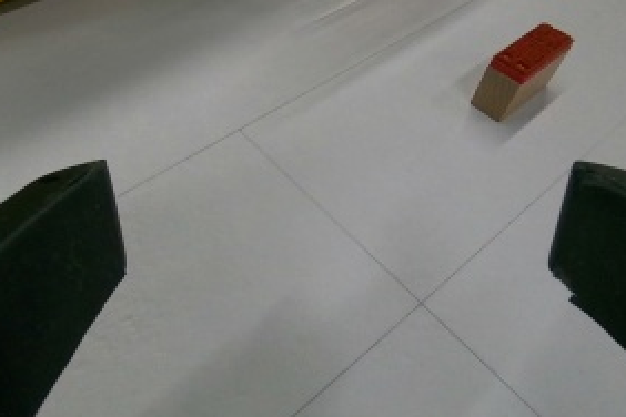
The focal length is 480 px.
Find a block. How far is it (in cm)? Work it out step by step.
Location: (524, 65)
Edge pixels: (481, 109), (560, 31)
Apparent size = sqrt((560 - 481)^2 + (109 - 31)^2) = 111 px
True size ≈ 4.1 cm
Distance = focal length * true size / apparent size = 480 * 4.1 / 111 = 17.7 cm
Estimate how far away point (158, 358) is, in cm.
13.0
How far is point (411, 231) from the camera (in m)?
0.158
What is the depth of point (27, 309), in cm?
6.7
